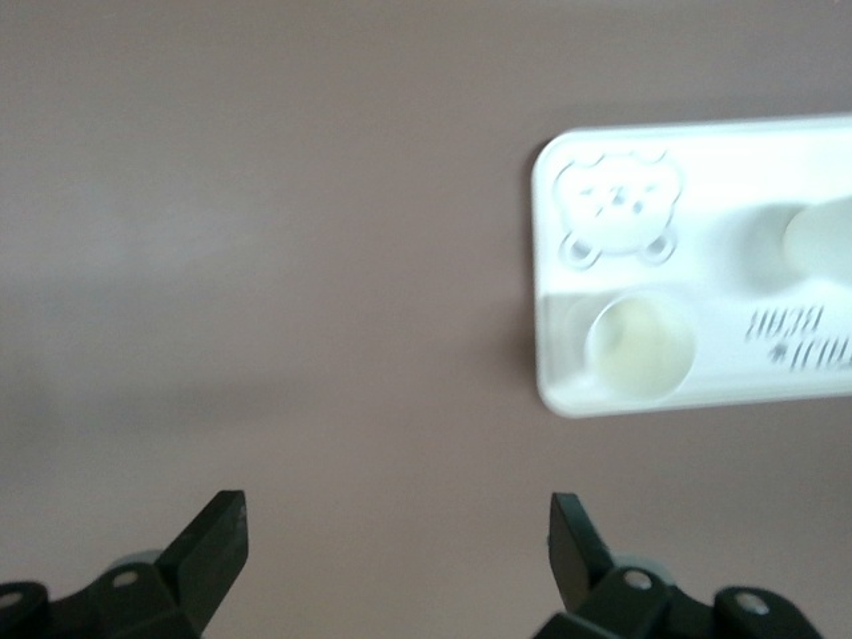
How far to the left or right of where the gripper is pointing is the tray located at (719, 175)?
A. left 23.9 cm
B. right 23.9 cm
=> B
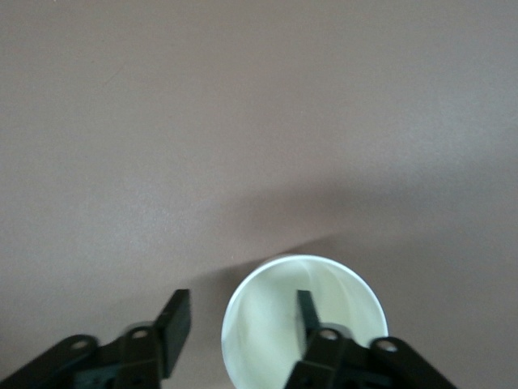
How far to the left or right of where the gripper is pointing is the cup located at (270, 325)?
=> Right 1.6 cm.
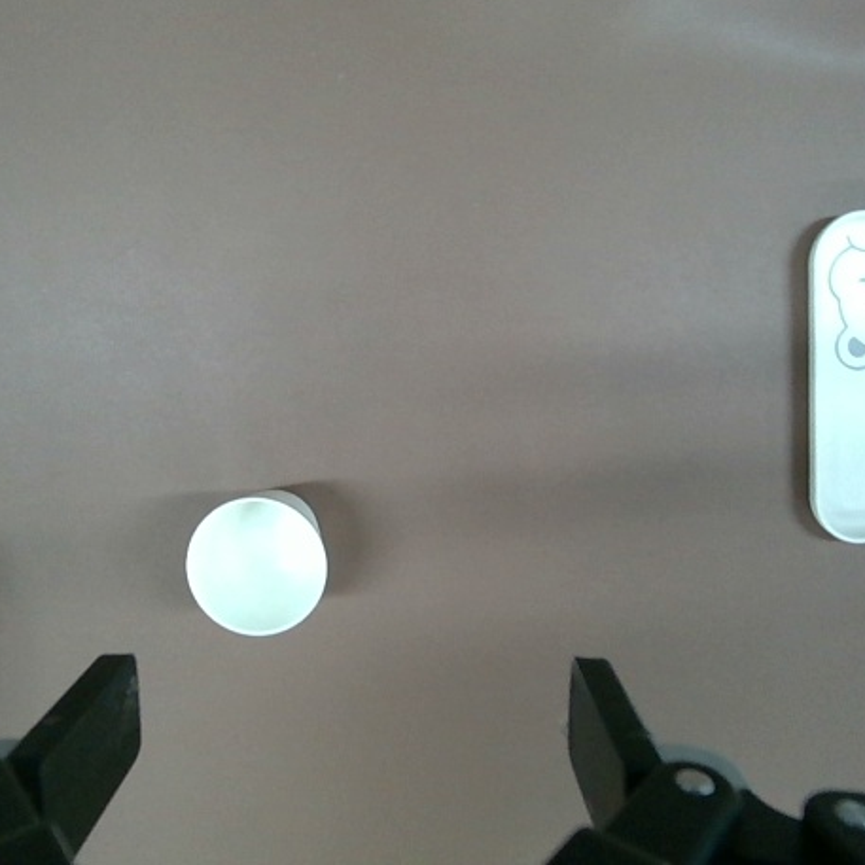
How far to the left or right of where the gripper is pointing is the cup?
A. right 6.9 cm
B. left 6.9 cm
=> B
